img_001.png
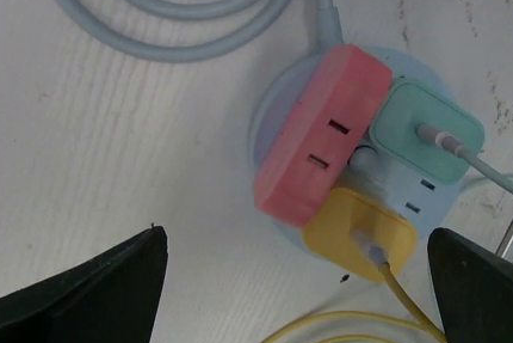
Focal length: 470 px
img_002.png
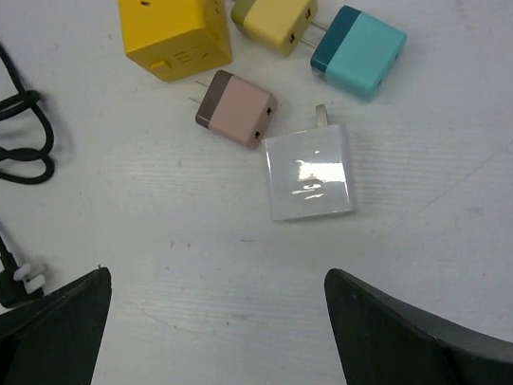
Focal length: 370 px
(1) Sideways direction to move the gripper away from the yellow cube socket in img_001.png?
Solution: Left.
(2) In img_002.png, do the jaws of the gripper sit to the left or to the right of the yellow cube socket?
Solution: Right.
